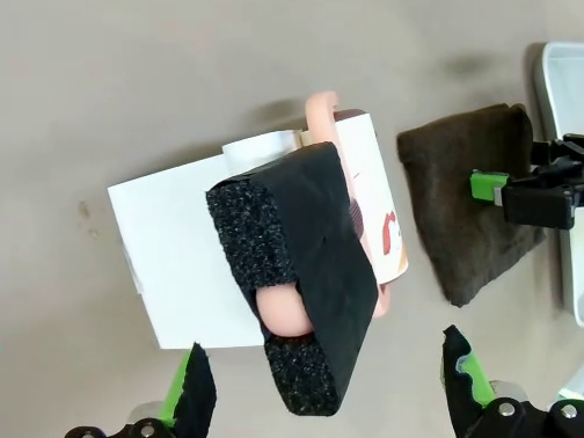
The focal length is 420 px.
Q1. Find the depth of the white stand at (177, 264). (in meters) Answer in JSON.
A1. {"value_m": 0.218}

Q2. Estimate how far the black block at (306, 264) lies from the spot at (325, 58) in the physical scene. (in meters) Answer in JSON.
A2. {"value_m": 0.208}

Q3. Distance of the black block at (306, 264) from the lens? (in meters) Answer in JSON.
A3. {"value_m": 0.123}

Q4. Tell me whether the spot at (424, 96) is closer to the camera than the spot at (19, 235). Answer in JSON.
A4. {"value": false}

